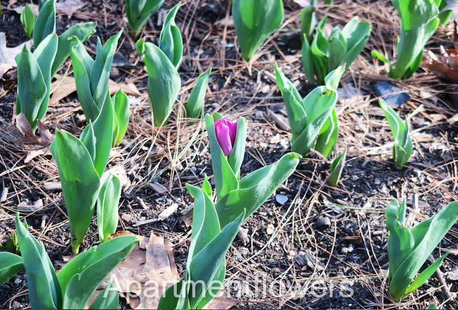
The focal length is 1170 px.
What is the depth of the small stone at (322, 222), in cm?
150.7
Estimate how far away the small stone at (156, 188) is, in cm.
153.7
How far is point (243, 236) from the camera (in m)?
1.473
